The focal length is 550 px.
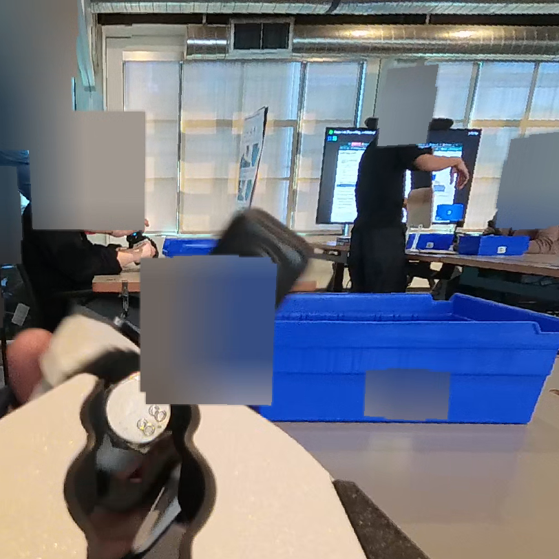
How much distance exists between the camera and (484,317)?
720 mm

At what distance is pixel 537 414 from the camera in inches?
25.46

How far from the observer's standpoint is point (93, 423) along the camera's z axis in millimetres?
111

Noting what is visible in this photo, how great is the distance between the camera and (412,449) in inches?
20.21

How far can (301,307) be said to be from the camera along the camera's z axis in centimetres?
74.9

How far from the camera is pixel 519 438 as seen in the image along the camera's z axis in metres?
0.562
